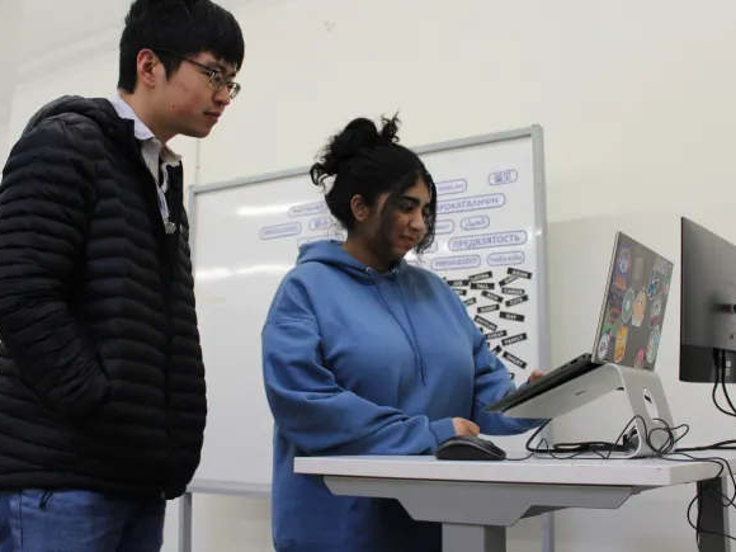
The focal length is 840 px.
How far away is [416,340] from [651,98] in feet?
4.36

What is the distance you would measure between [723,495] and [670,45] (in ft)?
4.31

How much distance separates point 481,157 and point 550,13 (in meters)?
0.54

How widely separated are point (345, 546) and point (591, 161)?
5.01ft

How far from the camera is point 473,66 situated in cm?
270

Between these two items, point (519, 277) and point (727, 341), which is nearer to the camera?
point (727, 341)

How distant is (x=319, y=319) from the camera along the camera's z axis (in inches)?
54.5

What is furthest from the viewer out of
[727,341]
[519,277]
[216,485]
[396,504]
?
[216,485]

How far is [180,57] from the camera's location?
125cm

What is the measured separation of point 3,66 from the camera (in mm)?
4425

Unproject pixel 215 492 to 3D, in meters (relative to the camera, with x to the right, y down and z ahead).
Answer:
(-0.50, 0.71, 2.76)

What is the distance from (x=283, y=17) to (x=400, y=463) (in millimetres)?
2462

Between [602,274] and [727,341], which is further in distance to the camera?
[602,274]

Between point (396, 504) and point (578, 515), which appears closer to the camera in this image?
point (396, 504)

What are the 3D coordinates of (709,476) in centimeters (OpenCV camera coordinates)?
(44, 26, 107)

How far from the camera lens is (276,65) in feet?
10.5

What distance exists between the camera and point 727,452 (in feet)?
4.98

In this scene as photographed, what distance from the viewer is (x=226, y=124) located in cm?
327

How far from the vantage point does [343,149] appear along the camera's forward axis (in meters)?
1.63

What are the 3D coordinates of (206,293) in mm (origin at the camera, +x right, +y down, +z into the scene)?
(-566, 62, 2940)

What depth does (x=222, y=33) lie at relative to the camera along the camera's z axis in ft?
4.19

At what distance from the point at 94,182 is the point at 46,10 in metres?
2.86

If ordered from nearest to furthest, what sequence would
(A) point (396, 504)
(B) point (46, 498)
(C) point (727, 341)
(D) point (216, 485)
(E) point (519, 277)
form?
(B) point (46, 498), (A) point (396, 504), (C) point (727, 341), (E) point (519, 277), (D) point (216, 485)
